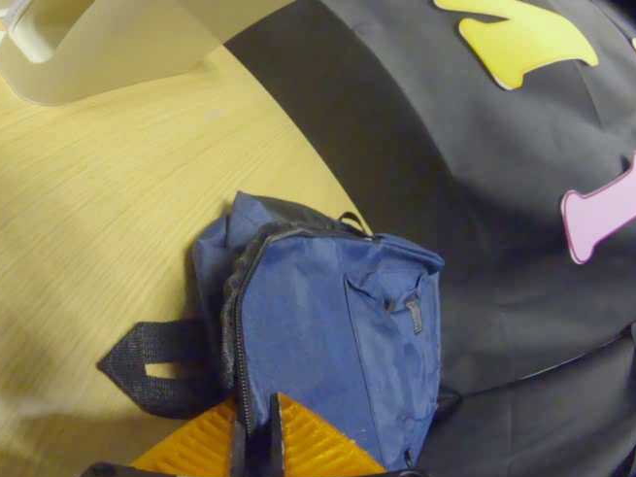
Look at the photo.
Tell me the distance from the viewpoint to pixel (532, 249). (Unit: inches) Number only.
20.5

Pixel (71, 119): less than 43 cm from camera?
Yes

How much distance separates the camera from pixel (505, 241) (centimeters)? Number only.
53.3

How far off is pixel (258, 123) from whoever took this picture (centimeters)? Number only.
42.3

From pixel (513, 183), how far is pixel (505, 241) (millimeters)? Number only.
125

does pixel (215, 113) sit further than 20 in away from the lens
No

